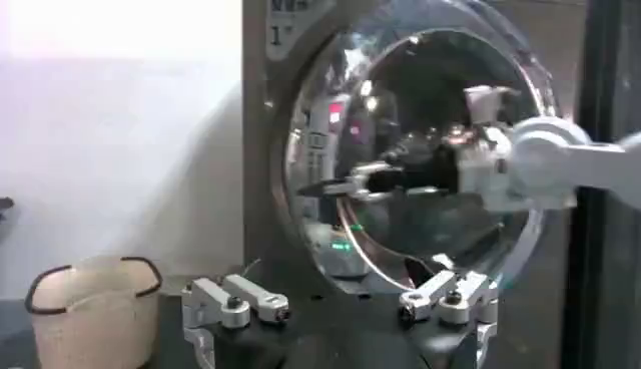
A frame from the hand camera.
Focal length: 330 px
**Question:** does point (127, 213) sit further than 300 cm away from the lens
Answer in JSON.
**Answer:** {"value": false}

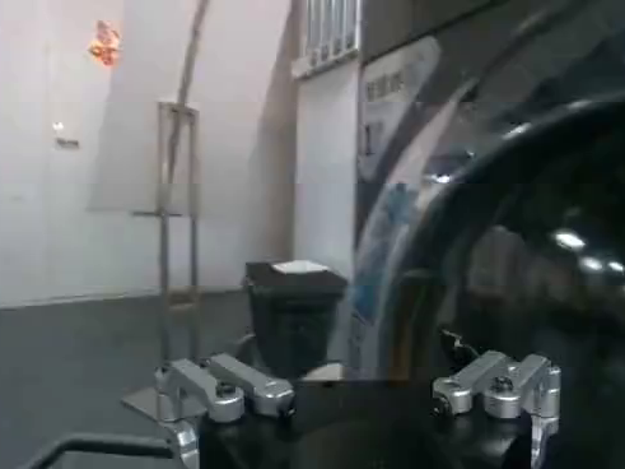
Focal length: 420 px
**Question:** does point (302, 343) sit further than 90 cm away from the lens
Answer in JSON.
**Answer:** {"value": true}

